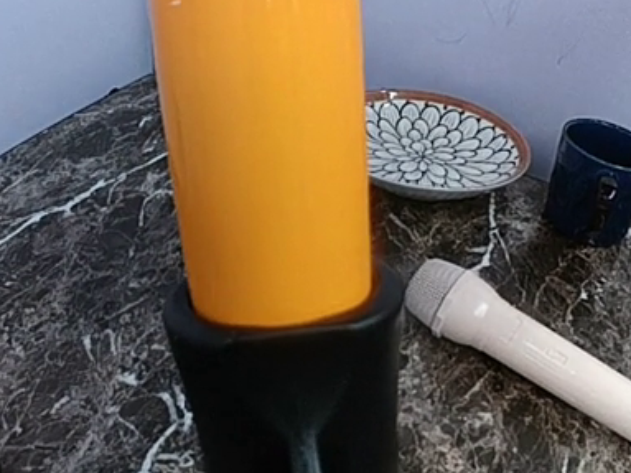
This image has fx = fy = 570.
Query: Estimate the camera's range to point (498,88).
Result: 59.7 centimetres
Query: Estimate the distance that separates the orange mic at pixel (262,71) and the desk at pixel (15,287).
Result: 39.1 centimetres
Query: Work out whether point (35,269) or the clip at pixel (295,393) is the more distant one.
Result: point (35,269)
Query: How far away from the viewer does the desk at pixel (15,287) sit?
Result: 38.7 centimetres
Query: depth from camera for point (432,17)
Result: 58.9 centimetres
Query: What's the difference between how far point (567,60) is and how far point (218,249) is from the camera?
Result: 46.3 centimetres
